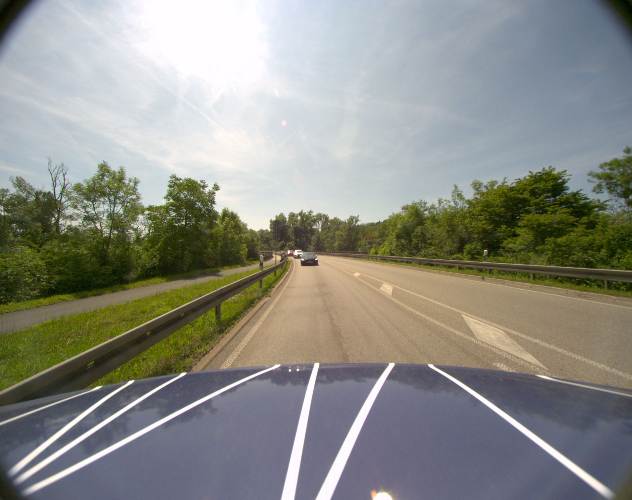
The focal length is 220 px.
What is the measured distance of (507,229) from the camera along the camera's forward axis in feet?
46.7

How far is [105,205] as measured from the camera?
36.7 feet

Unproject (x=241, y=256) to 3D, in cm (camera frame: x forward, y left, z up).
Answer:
(2523, 855, -46)

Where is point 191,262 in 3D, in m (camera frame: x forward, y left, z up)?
(15.99, 9.05, -0.69)

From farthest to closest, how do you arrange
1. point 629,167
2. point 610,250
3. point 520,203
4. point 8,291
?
point 629,167, point 520,203, point 610,250, point 8,291

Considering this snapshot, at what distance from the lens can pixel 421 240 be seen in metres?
20.3

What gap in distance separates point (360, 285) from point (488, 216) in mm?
12131

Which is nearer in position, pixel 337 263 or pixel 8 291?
pixel 8 291

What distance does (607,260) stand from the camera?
8172 mm

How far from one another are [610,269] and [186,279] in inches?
758

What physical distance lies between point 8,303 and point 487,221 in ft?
85.9

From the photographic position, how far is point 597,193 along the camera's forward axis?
26418 millimetres

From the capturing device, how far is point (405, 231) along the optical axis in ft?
74.0

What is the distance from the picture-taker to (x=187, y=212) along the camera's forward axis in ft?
48.9

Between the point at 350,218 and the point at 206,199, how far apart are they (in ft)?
150

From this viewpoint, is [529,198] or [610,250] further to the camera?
[529,198]

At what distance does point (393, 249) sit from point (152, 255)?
887 inches

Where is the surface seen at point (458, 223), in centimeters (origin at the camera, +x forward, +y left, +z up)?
(1988, -1261, 259)

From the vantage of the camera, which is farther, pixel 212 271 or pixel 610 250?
pixel 212 271

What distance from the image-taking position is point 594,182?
25.0 m

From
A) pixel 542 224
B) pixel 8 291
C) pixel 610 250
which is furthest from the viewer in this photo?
pixel 542 224

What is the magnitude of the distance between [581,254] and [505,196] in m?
6.32

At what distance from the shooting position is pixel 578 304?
604 centimetres
